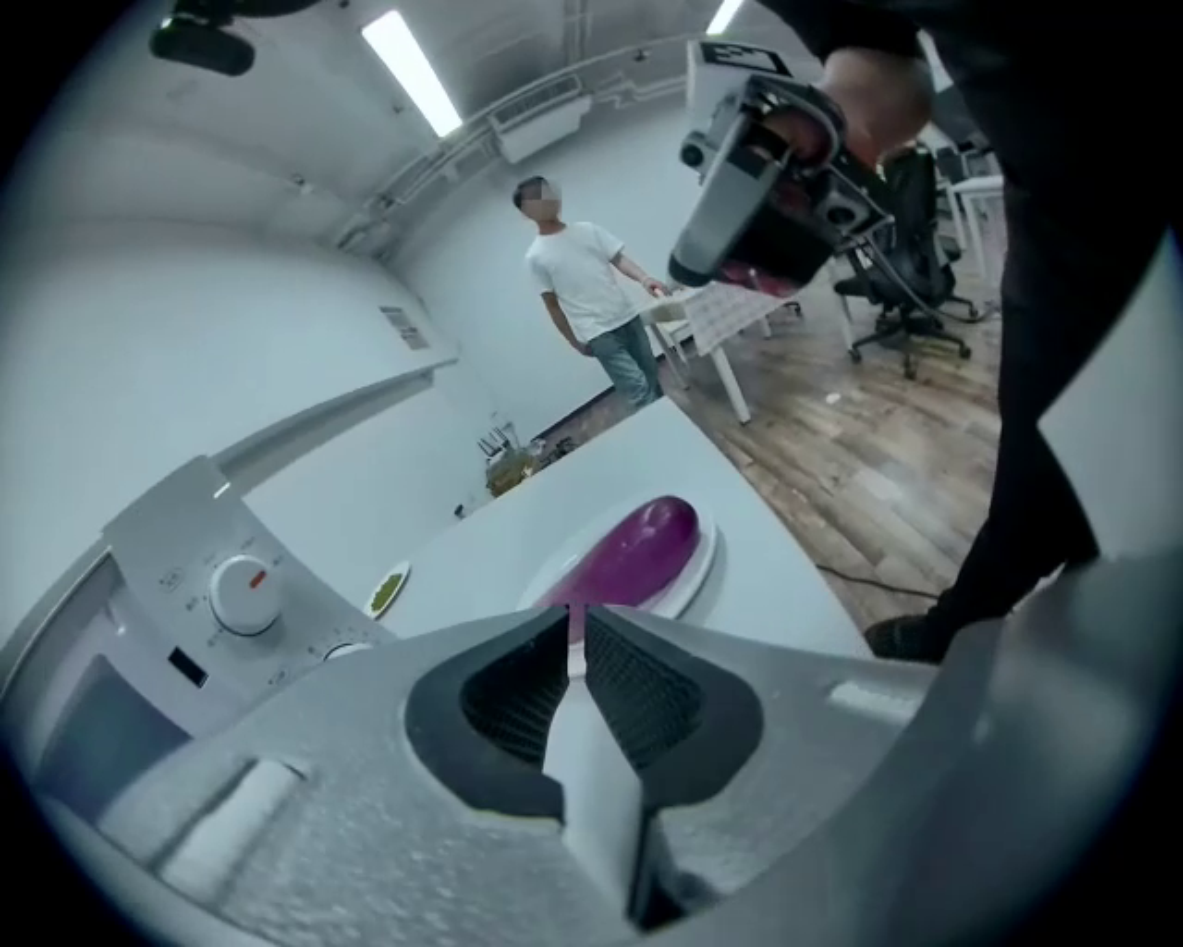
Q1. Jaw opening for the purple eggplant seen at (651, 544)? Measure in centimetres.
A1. 4.6 centimetres, roughly.

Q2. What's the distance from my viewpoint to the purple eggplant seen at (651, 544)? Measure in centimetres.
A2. Approximately 15.3 centimetres.

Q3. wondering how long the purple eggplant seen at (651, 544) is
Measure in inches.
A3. I'd guess 3.3 inches.

